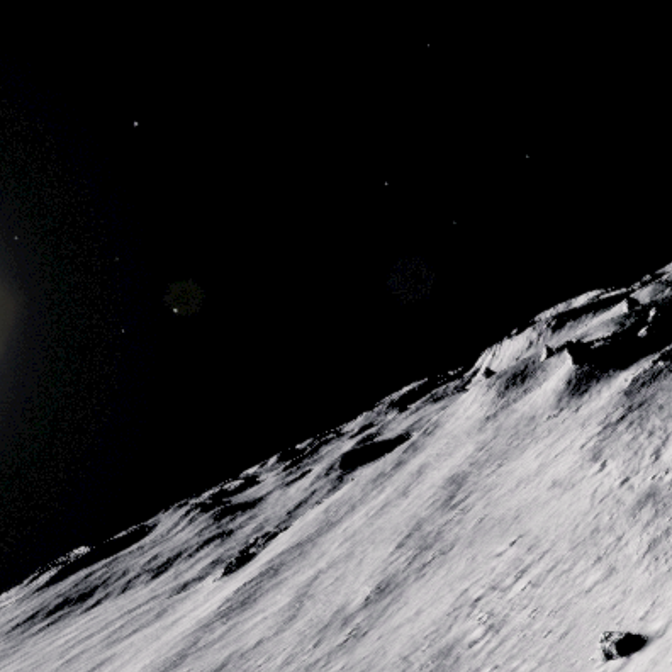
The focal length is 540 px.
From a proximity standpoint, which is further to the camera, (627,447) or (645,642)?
(627,447)

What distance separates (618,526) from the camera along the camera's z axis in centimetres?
2931

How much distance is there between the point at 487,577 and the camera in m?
34.3

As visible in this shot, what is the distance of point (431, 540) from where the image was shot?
4759 cm

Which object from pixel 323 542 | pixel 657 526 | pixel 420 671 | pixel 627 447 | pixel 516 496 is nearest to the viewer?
pixel 657 526

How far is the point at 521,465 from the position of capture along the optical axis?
5283 cm

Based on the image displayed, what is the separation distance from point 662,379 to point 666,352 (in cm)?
633

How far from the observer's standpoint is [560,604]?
25833 mm

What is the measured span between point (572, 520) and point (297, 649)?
867 inches

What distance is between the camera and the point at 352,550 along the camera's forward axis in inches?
2496

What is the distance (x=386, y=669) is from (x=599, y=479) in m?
17.7

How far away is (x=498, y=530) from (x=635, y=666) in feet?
74.3

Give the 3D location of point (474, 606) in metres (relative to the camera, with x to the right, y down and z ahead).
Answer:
(7.24, 14.56, 31.88)

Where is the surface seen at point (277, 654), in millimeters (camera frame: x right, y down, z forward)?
(-4774, 23938, 43162)

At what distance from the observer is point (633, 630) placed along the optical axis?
800 inches

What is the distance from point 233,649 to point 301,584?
12.8 meters

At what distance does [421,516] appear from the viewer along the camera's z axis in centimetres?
5737

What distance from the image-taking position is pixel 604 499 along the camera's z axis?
33.8m

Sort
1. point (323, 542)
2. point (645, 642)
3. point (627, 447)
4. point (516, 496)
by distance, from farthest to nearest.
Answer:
point (323, 542)
point (516, 496)
point (627, 447)
point (645, 642)

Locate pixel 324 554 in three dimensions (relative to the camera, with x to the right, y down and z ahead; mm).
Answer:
(-1959, 27723, 72686)

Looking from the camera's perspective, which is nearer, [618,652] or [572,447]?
[618,652]

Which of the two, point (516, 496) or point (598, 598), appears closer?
point (598, 598)

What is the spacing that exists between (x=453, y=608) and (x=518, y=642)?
847 cm
